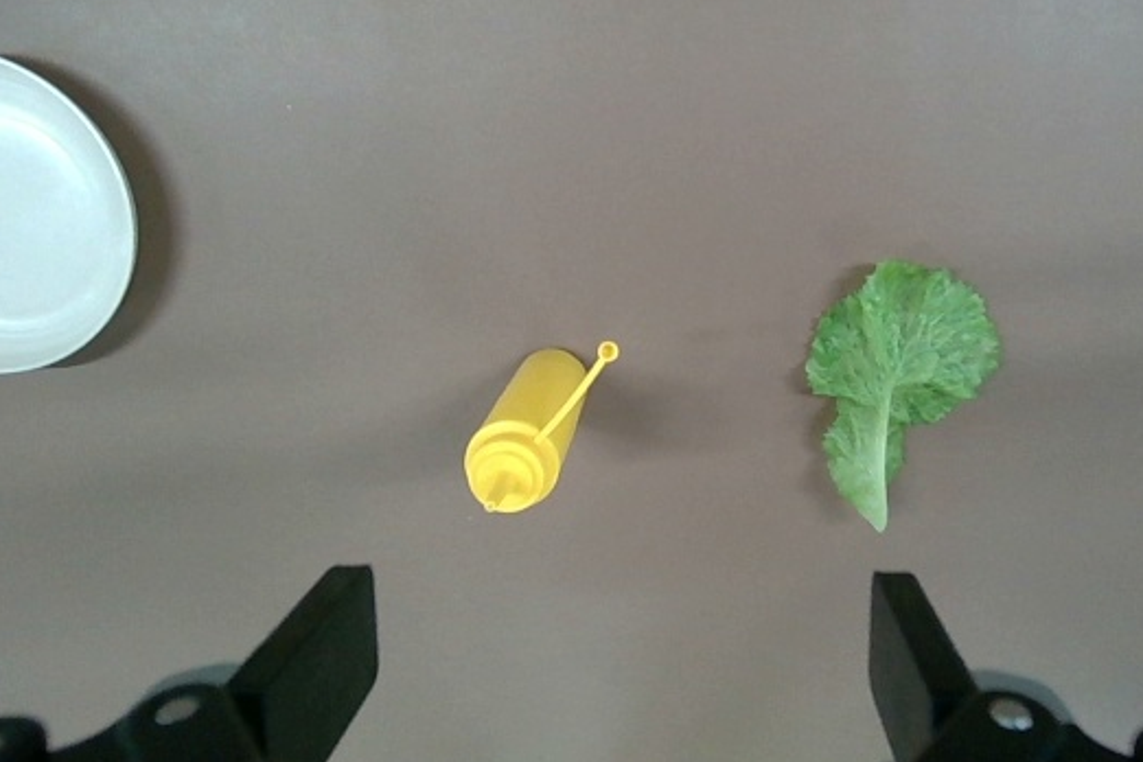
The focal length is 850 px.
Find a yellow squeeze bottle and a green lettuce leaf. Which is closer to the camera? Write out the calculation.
Yellow squeeze bottle: pixel (517, 449), depth ≈ 41.4 cm
Green lettuce leaf: pixel (907, 347), depth ≈ 53.8 cm
Comparison: 41.4 < 53.8
Closer to the camera: yellow squeeze bottle
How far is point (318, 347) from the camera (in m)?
0.555
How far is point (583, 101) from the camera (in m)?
0.525
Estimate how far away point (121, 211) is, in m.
0.516
